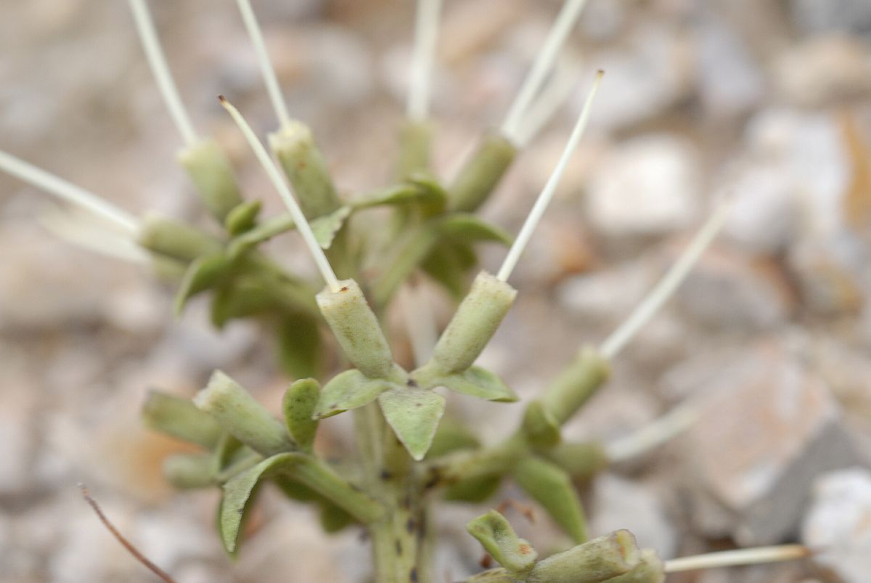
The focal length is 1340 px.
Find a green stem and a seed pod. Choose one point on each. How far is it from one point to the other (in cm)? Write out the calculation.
Green stem: at (395, 499), depth ≈ 11.7 cm
Seed pod: at (473, 324), depth ≈ 10.7 cm
Difference in the image plane ≈ 1.7 cm
Depth difference = 11.7 - 10.7 = 1.0 cm
Straight-line distance = sqrt(difference in the image plane^2 + depth difference^2) = sqrt(1.7^2 + 1.0^2) = 2.0 cm
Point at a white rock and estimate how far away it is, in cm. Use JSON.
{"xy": [762, 447], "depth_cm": 13.4}
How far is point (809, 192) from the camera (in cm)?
16.2
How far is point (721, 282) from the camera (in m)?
0.156
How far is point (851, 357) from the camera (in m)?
0.149
